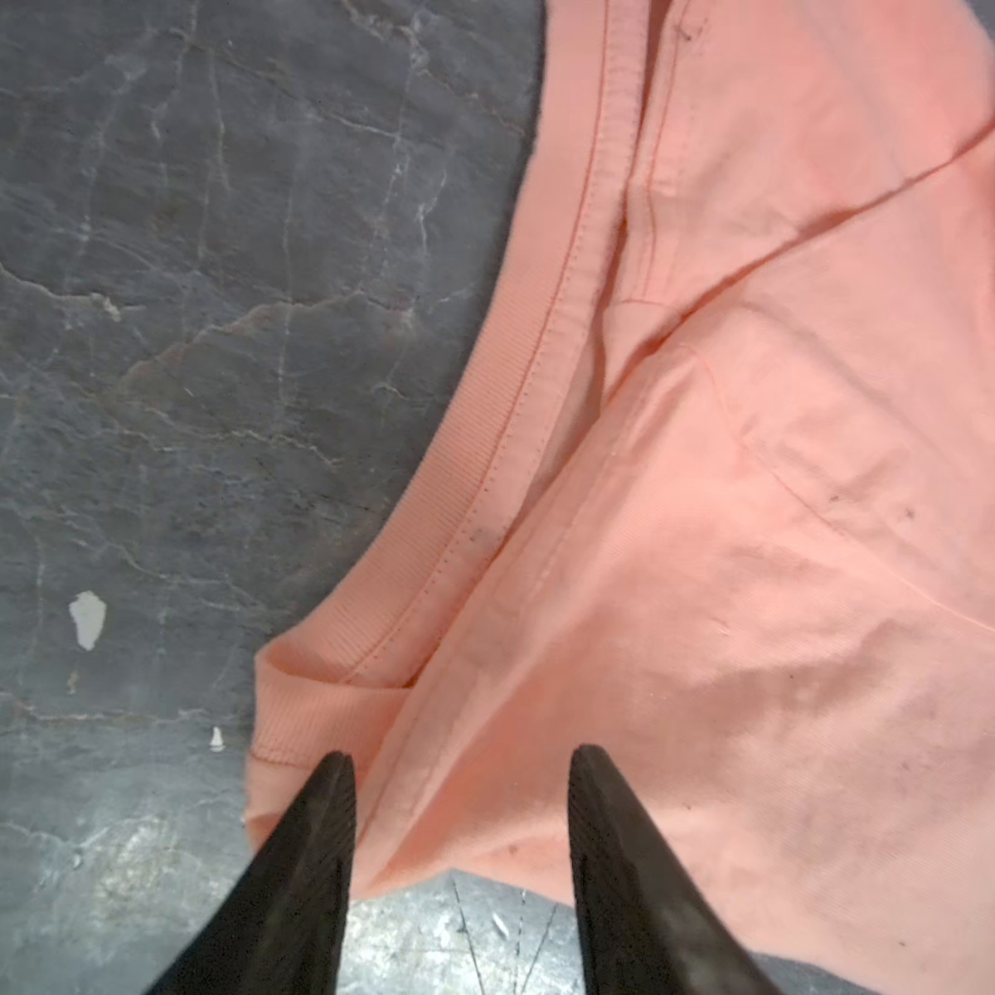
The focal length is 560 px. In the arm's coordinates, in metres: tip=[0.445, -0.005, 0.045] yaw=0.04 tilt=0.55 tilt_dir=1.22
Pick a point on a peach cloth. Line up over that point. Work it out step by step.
Peach cloth: at (821, 530)
Spot straight below the gripper: (437, 747)
Error right in the picture ≈ 0.095 m
Error up in the picture ≈ 0.039 m
Picture right, in the arm's axes = (cos(yaw), sin(yaw)) = (cos(0.04), sin(0.04)) = (0.999, 0.040)
Picture up, in the arm's axes = (-sin(yaw), cos(yaw)) = (-0.040, 0.999)
Move = error right * picture right + error up * picture up = 0.095 * (0.999, 0.040) + 0.039 * (-0.040, 0.999) = (0.093, 0.043) m
Goal = tip + move = (0.445, -0.005) + (0.093, 0.043) = (0.538, 0.038) m
Distance to move = sqrt(0.093^2 + 0.043^2) = 0.102 m
Lined up already (within 0.02 m)? 0.102 >= 0.02, so no
